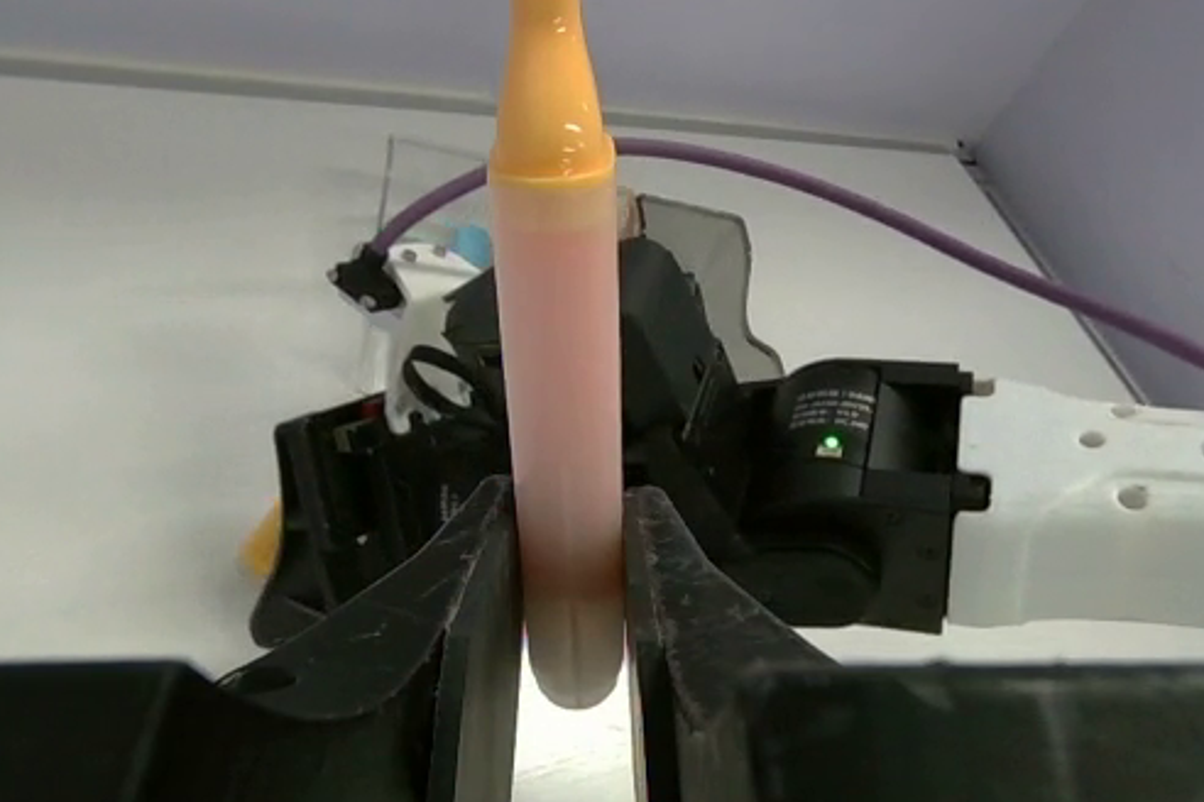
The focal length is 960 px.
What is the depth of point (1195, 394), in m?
0.827
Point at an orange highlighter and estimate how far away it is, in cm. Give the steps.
Location: (554, 165)
Edges: (499, 307), (617, 301)
Span in pixels = √((617 − 499)² + (307 − 301)²) = 118 px
True span ≈ 1.3 cm
Depth = focal length × true span / span in pixels = 960 × 1.3 / 118 = 10.6 cm
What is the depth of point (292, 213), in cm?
59.5
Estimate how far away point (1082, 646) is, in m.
0.614
